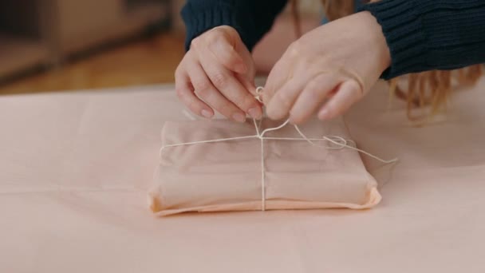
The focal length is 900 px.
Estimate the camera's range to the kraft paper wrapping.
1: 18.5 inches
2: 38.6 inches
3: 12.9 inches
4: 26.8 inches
2
